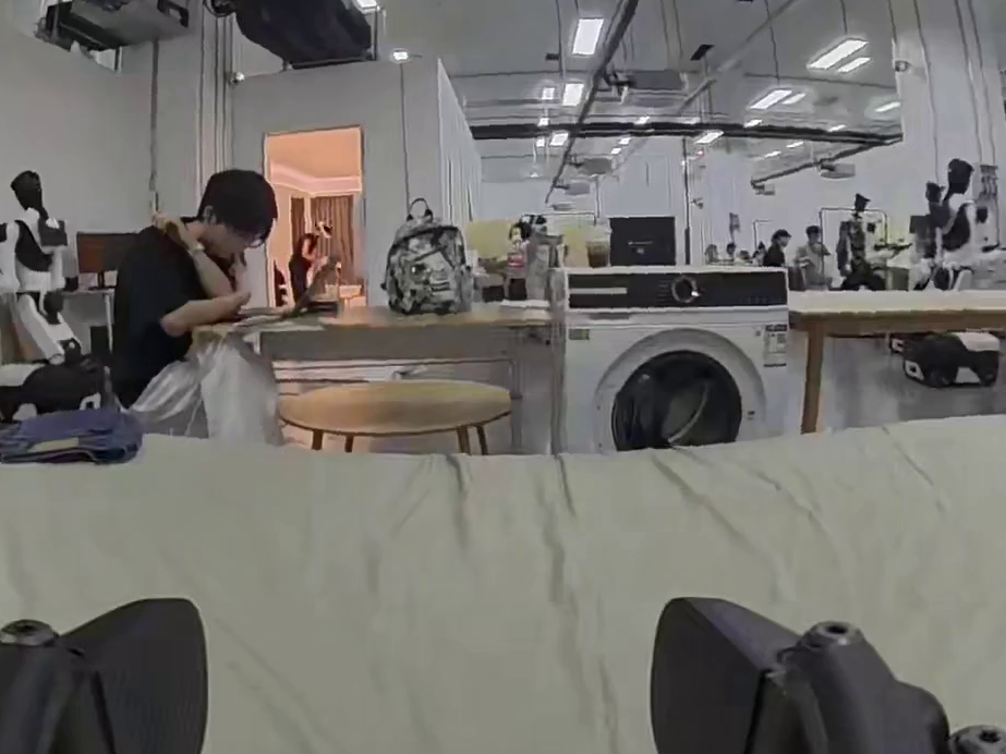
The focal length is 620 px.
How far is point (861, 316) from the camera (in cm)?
136.1
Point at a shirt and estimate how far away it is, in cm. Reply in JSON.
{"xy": [154, 279], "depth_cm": 164.4}
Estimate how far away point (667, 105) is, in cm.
808.6
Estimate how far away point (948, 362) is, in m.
3.136
